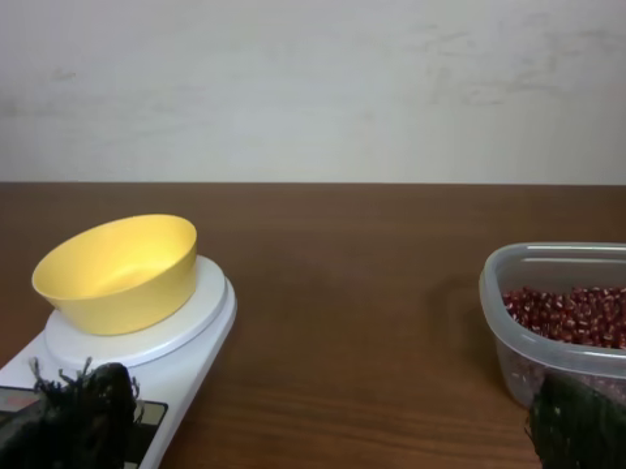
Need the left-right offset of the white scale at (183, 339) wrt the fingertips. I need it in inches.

4.6 in to the left, roughly.

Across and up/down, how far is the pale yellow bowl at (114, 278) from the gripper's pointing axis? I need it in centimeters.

Shift 19.8 cm to the left and 11.8 cm down.

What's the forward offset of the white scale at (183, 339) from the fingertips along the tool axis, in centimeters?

Approx. 17.9 cm.

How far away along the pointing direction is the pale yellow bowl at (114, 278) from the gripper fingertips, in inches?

That'd be 9.7 in.

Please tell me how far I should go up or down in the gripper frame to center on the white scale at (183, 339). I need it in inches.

The up/down offset of the white scale at (183, 339) from the tool axis, in the gripper's own frame, is 5.1 in down.

